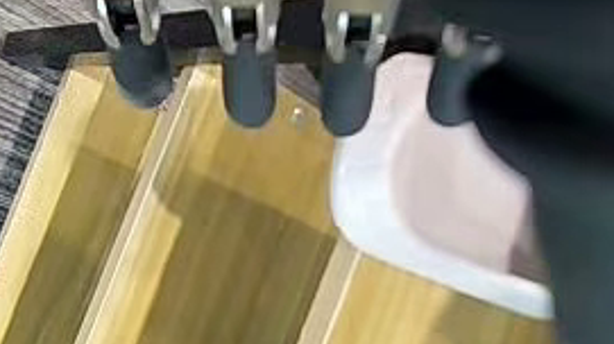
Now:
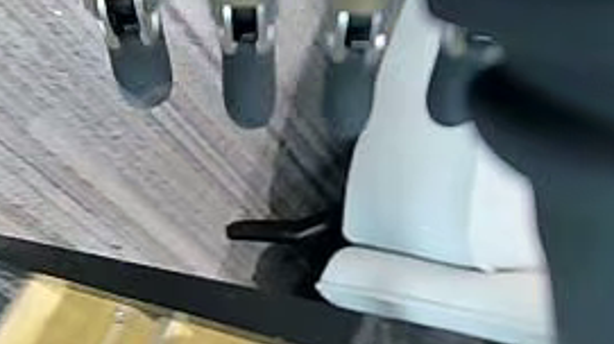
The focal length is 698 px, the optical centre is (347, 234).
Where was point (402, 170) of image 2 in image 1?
out of view
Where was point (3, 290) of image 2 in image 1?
[52, 94]
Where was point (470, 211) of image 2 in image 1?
out of view
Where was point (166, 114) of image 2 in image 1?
out of view
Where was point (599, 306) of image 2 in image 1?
on the gripper
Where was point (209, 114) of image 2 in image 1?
out of view
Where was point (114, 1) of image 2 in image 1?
on the gripper
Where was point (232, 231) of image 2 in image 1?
hidden
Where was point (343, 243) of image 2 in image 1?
hidden
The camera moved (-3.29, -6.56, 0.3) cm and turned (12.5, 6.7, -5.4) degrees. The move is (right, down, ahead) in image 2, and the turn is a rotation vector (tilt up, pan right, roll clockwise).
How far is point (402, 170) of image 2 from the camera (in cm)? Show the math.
In image 1: out of view, so can't triangulate
Estimated depth ≈ 68.3 cm
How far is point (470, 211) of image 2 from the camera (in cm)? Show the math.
In image 1: out of view, so can't triangulate
Estimated depth ≈ 62.3 cm
